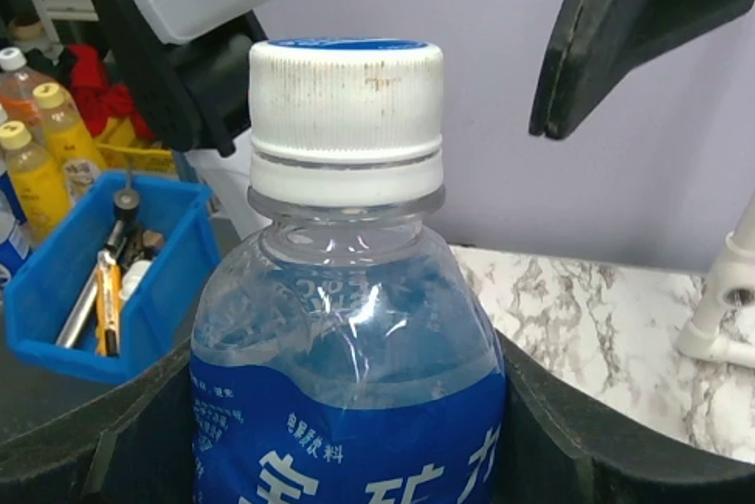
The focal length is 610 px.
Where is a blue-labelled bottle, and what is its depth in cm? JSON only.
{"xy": [344, 490], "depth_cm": 9.0}
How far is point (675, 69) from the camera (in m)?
0.622
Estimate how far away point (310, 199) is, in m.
0.092
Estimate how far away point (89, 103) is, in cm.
202.6
